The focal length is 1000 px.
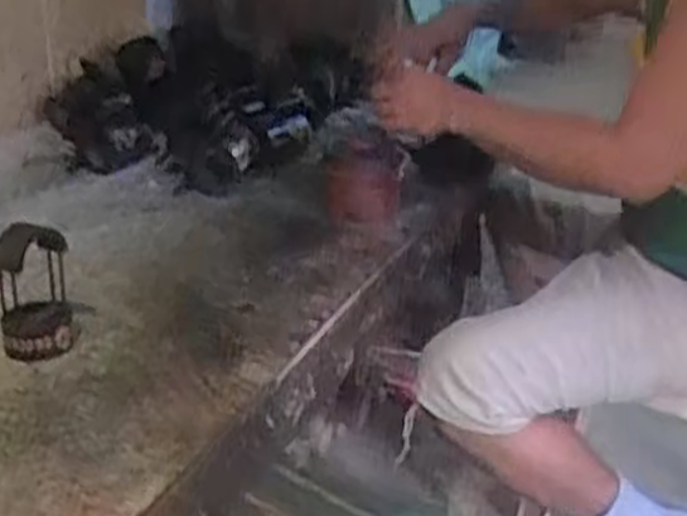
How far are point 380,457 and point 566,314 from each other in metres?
0.591

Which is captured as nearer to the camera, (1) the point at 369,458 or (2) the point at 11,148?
(2) the point at 11,148

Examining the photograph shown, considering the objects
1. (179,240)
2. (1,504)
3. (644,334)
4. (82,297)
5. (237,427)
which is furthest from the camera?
(644,334)

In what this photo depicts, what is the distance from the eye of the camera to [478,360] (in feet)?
4.008

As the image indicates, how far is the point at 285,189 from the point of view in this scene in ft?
4.271

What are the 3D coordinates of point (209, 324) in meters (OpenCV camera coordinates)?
(-0.131, 0.065, 0.977)

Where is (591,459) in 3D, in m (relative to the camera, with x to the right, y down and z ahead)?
(0.318, 0.258, 1.288)

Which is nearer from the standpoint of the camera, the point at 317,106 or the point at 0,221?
the point at 0,221

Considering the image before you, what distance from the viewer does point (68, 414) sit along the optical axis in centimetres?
82.7

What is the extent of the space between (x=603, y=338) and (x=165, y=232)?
554 mm

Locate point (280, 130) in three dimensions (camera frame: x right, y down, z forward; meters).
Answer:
(-0.090, -0.182, 1.426)

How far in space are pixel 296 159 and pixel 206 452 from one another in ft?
2.018

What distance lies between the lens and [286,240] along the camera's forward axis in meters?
1.195

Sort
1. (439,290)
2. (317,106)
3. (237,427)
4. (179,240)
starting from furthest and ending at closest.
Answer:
1. (439,290)
2. (317,106)
3. (179,240)
4. (237,427)

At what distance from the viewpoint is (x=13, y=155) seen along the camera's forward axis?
1.358 metres

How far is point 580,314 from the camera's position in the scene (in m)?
1.248

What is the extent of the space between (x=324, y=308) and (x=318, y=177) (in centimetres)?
28.5

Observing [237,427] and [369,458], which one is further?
[369,458]

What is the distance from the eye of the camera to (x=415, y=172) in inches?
57.68

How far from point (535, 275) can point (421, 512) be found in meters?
0.469

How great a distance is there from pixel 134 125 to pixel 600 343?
66.0cm

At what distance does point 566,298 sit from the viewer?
4.162 ft

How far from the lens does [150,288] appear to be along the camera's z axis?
104.7 cm
